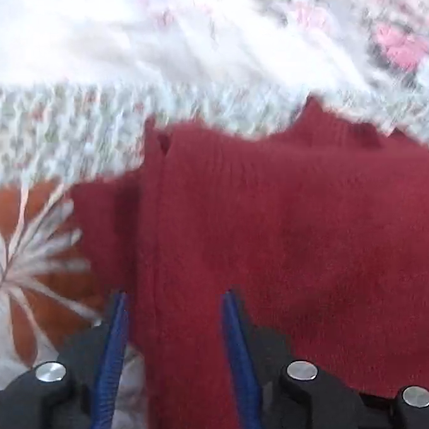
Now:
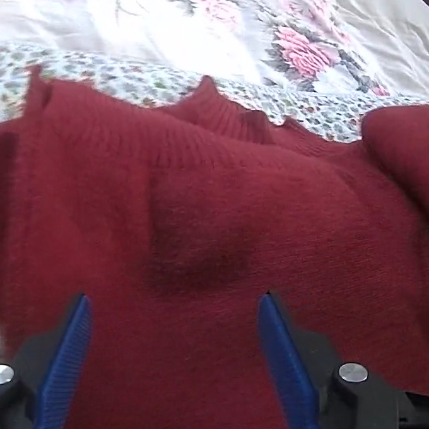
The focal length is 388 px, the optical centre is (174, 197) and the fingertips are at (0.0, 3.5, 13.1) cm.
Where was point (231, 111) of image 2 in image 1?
[342, 127]
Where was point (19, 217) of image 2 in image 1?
[149, 261]
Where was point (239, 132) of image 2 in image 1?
[352, 147]
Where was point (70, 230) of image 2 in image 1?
[200, 269]
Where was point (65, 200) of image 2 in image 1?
[193, 241]
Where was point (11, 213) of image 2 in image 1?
[140, 258]
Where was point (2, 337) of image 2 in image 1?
[141, 375]
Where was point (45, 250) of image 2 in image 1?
[177, 291]
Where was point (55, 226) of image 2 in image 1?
[185, 267]
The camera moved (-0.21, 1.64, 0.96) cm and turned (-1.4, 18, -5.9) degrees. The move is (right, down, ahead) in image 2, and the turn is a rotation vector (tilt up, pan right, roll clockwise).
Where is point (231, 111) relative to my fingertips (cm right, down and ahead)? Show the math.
In image 1: (342, 127)
Lens distortion: too large to triangulate
Depth by eye: about 35.0 cm
Right of the camera: about 5.3 cm
Down from the camera: about -8.0 cm
Offset = (right, down, depth) - fingertips = (5.3, -8.0, 35.0) - (0.0, 3.5, 13.1) = (5.3, -11.5, 21.9) cm
Between the fingers? no
